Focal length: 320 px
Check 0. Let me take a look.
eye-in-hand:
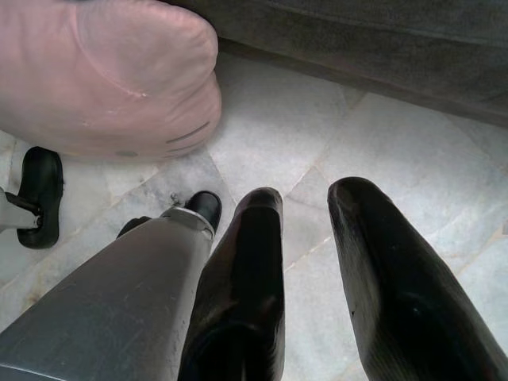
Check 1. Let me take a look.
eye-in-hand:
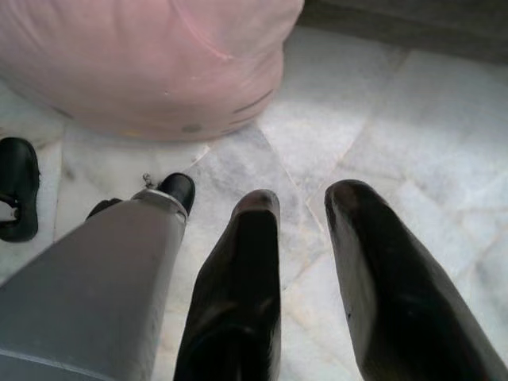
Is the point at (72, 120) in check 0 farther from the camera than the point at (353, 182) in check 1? Yep.
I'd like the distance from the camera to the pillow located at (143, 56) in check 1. 34.5 centimeters.
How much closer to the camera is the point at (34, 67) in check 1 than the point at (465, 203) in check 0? 29.8 centimeters.
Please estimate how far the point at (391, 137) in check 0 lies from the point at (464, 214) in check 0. 23.1 centimeters.
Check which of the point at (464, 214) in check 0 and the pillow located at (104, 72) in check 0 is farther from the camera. The point at (464, 214) in check 0.
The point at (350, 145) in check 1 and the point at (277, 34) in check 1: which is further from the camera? The point at (350, 145) in check 1.
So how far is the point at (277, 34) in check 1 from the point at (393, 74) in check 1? 38.3 centimeters.
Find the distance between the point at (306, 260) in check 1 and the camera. 64.7 centimeters.
